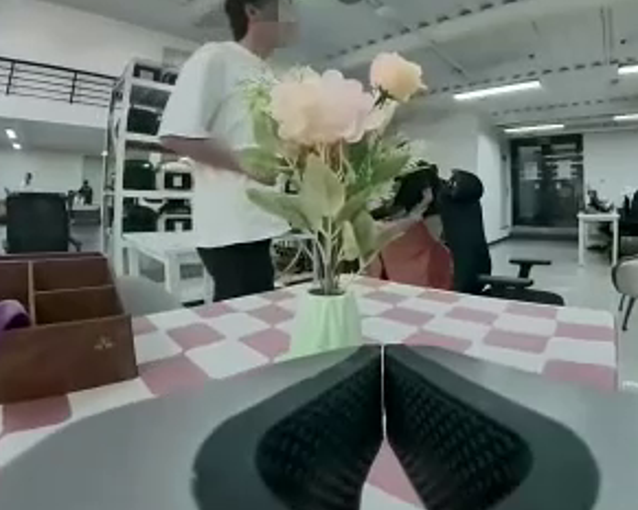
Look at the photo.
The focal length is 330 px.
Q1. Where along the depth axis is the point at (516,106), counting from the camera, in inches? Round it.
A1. 170 in

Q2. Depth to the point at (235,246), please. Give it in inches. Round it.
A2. 39 in

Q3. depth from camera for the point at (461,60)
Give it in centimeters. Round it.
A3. 351 cm

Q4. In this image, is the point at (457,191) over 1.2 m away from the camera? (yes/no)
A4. yes

